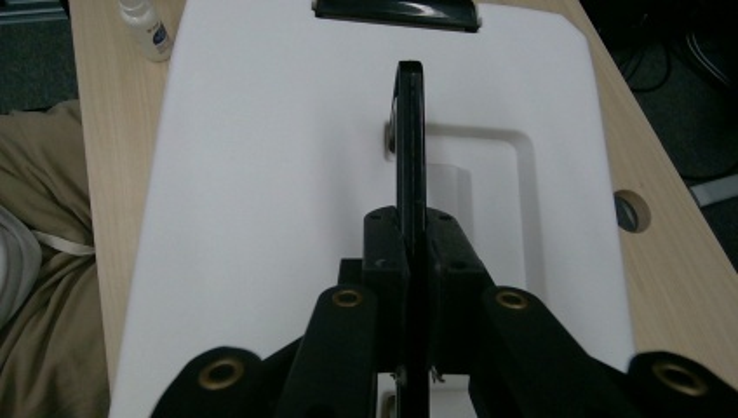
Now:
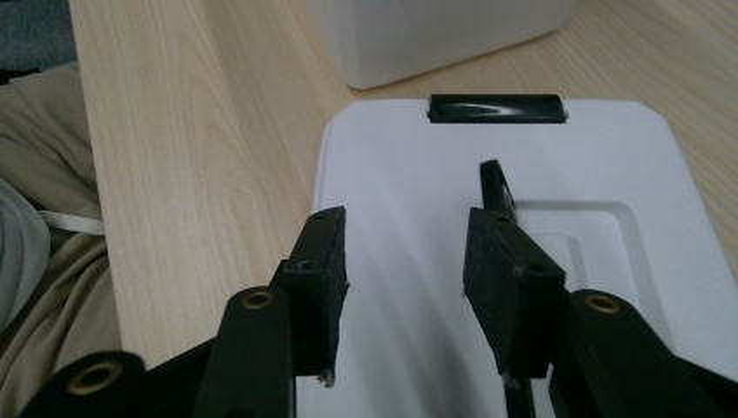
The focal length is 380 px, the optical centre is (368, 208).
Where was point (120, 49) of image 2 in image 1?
[112, 140]
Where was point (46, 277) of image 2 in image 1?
[36, 286]
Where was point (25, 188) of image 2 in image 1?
[21, 213]
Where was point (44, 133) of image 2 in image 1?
[38, 169]
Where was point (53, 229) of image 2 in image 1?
[43, 245]
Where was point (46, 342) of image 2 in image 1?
[37, 337]
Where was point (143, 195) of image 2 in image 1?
[122, 266]
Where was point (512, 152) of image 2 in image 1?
hidden
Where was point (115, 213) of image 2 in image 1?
[102, 276]
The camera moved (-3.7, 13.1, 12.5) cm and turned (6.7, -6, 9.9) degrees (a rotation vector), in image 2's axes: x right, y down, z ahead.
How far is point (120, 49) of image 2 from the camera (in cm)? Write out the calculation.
In image 1: (112, 140)
Lens distortion: small
With the camera's turn undone = (112, 140) rotated by (-6.7, 6, -9.9) degrees = (164, 226)
Parallax in y = 226 - 49 = 177 px
Pixels from centre = 226 - 208 = 18 px
Depth = (focal length * move down - pixels from centre * move ahead) / parallax = (380 * 13.1 - 18 * 12.5) / 177 = (4978 - 225) / 177 = 4753 / 177 = 26.9 cm
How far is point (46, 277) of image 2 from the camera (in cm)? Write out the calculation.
In image 1: (36, 286)
Lens distortion: small
With the camera's turn undone = (36, 286) rotated by (-6.7, 6, -9.9) degrees = (110, 376)
Parallax in y = 376 - 277 = 99 px
Pixels from centre = 376 - 208 = 168 px
Depth = (focal length * move down - pixels from centre * move ahead) / parallax = (380 * 13.1 - 168 * 12.5) / 99 = (4978 - 2100) / 99 = 2878 / 99 = 29.1 cm
